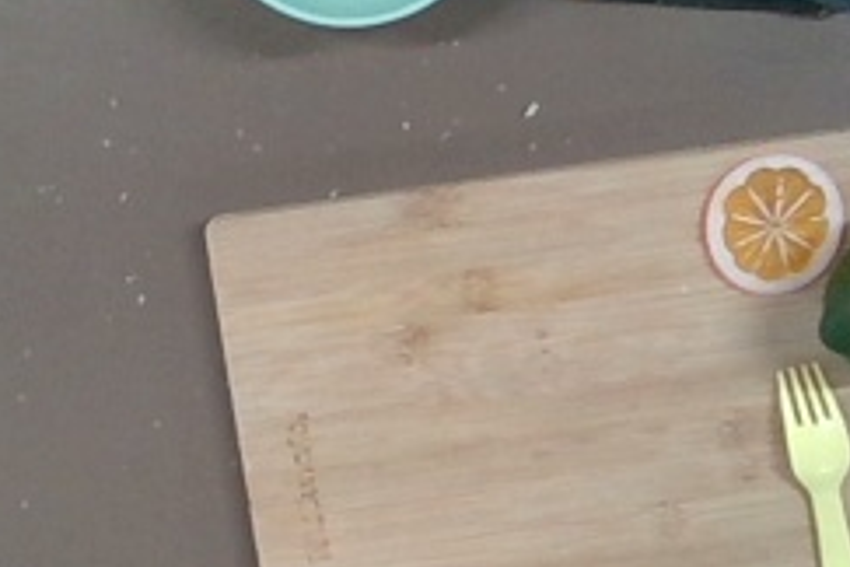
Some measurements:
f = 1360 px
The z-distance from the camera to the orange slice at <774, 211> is 55.2 centimeters.
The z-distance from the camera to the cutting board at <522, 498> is 58.4 centimeters.
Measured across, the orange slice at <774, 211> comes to 5.7 centimeters.
